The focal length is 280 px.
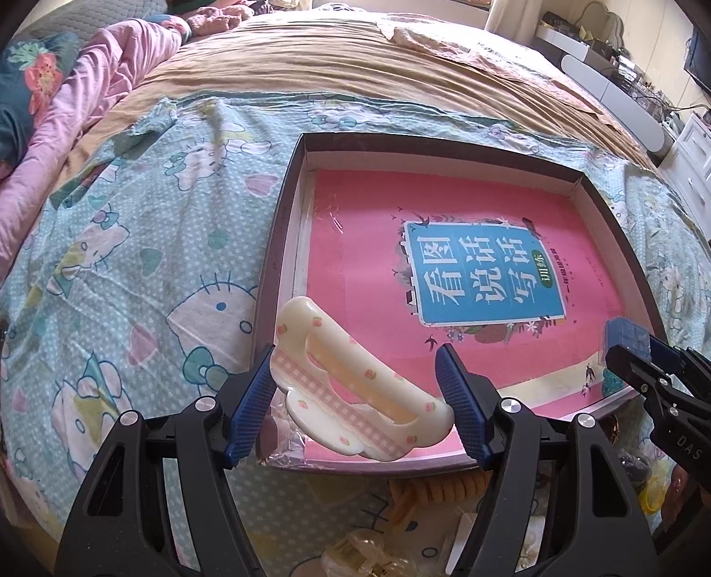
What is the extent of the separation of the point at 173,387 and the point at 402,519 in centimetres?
14.3

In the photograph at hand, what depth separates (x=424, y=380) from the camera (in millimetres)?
146

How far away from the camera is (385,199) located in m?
0.212

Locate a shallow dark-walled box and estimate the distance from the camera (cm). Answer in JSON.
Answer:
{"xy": [284, 218], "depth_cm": 16.3}

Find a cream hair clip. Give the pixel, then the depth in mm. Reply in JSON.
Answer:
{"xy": [357, 392], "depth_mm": 91}

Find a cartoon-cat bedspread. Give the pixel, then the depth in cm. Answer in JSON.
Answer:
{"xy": [129, 263], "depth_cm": 17.7}

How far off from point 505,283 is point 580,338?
0.079 m

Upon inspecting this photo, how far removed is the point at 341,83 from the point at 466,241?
1.067ft

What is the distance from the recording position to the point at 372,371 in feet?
0.302

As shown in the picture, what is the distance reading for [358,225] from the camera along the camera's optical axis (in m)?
0.198

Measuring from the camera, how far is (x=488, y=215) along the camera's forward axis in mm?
212

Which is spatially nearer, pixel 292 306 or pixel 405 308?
pixel 292 306

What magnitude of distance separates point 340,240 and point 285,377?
0.394ft

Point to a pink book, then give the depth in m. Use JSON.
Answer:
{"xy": [357, 245], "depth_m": 0.189}

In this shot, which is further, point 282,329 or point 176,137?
point 176,137

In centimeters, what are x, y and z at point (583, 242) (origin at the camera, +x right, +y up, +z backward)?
(22.9, 4.5, -21.1)

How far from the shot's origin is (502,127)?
29.3 cm

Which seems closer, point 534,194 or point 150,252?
point 150,252

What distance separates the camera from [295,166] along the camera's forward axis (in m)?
0.184

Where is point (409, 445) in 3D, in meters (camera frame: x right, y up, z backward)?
(0.018, -0.053, -0.084)

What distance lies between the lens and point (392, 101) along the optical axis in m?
0.310

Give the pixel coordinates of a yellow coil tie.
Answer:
(439, 488)
